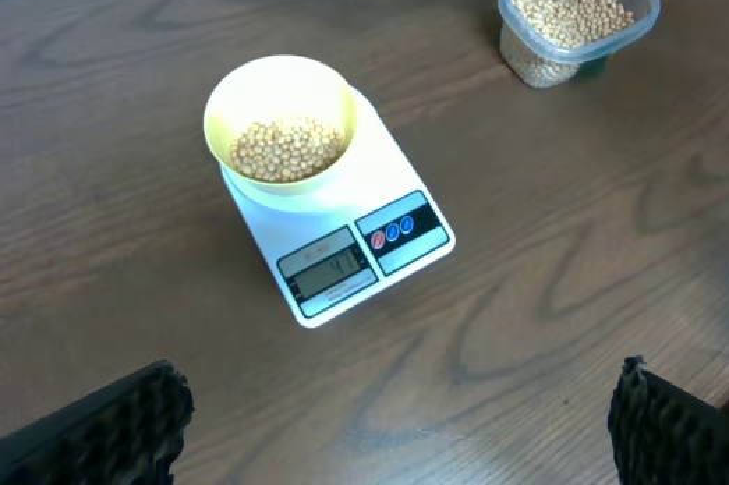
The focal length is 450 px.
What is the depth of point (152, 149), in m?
0.416
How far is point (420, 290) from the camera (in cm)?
39.0
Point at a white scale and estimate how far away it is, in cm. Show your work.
Position in the image: (350, 236)
Edges: (262, 252), (411, 166)
Span in pixels = √((411 - 262)² + (252 - 166)²) = 172 px
Actual span ≈ 14.9 cm
Depth = focal length × actual span / span in pixels = 450 × 14.9 / 172 = 39.0 cm
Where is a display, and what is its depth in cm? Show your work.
Position in the image: (338, 266)
Edges: (298, 288), (354, 257)
Span in pixels = √((354 - 298)² + (288 - 257)²) = 64 px
Actual span ≈ 5.2 cm
Depth = focal length × actual span / span in pixels = 450 × 5.2 / 64 = 36.6 cm
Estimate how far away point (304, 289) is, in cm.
36.3
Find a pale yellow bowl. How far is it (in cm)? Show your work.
Position in the image: (282, 87)
Edges: (205, 134), (355, 117)
Span in pixels = √((355 - 205)² + (134 - 117)²) = 151 px
Actual span ≈ 11.6 cm
Depth = focal length × actual span / span in pixels = 450 × 11.6 / 151 = 34.6 cm
